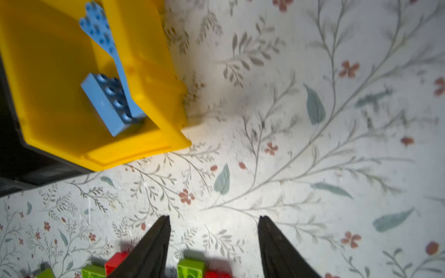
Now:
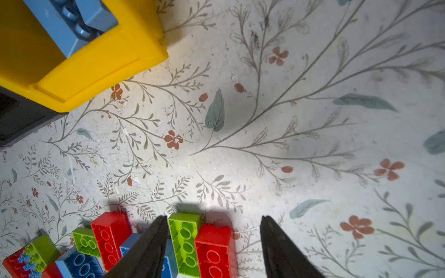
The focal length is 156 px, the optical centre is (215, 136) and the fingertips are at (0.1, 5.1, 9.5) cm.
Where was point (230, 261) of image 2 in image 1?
out of view
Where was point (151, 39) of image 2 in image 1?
[180, 136]
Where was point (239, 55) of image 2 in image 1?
[243, 143]
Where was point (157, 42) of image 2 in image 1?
[183, 134]
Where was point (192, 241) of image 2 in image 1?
out of view
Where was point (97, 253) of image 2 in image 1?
out of view
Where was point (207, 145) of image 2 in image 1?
[214, 204]
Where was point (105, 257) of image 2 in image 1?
out of view
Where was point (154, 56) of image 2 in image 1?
[181, 146]
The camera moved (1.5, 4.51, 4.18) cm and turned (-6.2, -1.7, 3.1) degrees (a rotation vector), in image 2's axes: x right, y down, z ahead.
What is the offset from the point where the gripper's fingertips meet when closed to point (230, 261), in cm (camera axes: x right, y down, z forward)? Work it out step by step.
Match in image 1: out of view, so can't triangulate
Estimated depth: about 13.5 cm
Right of the camera: about 1.3 cm
Down from the camera: about 10.1 cm
From the fingertips = (right, down, depth) - fingertips = (1.3, 10.1, 13.5) - (0.1, 5.1, 9.5) = (1.2, 5.0, 4.0) cm
Between the fingers? no
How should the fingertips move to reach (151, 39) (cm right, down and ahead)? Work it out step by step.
Match in image 1: (180, 136)
Lens distortion: small, but non-square pixels can throw off triangulation
Estimated depth: about 9.6 cm
Right of the camera: about -4.0 cm
Down from the camera: about -5.6 cm
From the fingertips = (right, down, depth) - fingertips = (-4.0, -5.6, 9.6) - (0.1, 5.1, 9.5) = (-4.1, -10.7, 0.1) cm
Between the fingers? no
